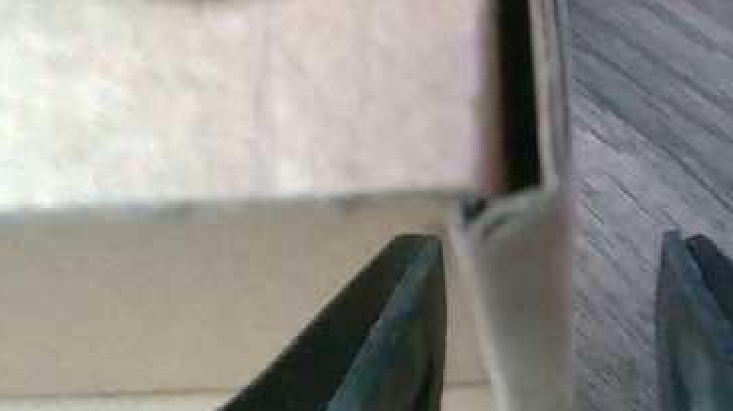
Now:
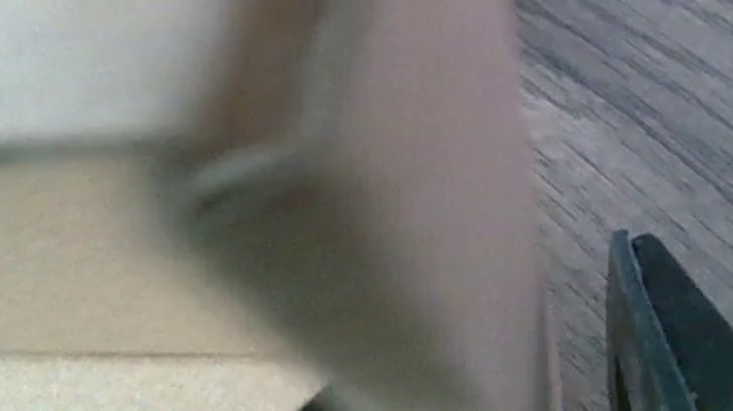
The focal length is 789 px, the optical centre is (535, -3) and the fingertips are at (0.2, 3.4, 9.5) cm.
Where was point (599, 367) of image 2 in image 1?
[633, 386]
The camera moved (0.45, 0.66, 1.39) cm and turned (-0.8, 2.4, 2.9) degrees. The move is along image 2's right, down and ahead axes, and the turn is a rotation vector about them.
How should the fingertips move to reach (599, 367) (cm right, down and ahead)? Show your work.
Match in image 1: (633, 386)
Lens distortion: small
With the camera's turn undone = (633, 386) rotated by (0.8, -2.4, -2.9) degrees = (618, 366)
Disparity in x = 618 - 599 = 19 px
Pixels from centre = 618 - 535 = 83 px
Depth = (focal length × move right - pixels from centre × move ahead) / disparity = (789 × 0.45 - 83 × 1.39) / 19 = (355.05 - 115.37) / 19 = 239.68 / 19 = 12.6 cm
Right of the camera = (x - centre x) × depth / focal length = (599 - 535) × 12.6 / 789 = 1.0 cm
Down from the camera = (y - centre y) × depth / focal length = (367 - (-3)) × 12.6 / 789 = 5.9 cm
Offset = (right, down, depth) - fingertips = (1.0, 5.9, 12.6) - (0.2, 3.4, 9.5) = (0.8, 2.5, 3.1) cm
Would the fingertips close on that exact spot? no
